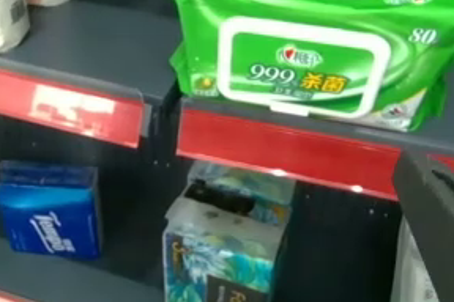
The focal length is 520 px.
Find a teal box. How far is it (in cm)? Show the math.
Position in the image: (221, 247)
Endpoints: (163, 256), (272, 288)
Apparent span = √((272 − 163)² + (288 − 256)²) = 114 px
True span ≈ 13.3 cm
Depth = focal length × true span ÷ apparent span = 520 × 13.3 ÷ 114 = 60.7 cm
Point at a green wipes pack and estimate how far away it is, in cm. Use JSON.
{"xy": [320, 40], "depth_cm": 34.7}
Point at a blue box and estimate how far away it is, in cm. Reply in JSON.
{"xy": [46, 194], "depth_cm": 72.3}
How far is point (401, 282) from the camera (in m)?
0.686
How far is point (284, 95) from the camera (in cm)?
38.7
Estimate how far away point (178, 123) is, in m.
0.437
